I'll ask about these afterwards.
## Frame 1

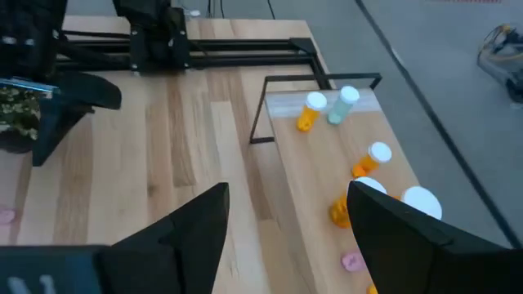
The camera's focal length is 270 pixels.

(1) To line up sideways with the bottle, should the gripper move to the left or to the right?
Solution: Right.
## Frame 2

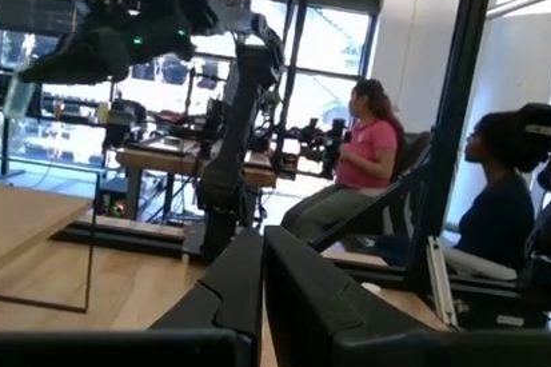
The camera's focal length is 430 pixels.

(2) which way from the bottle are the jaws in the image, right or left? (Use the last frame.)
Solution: Right.
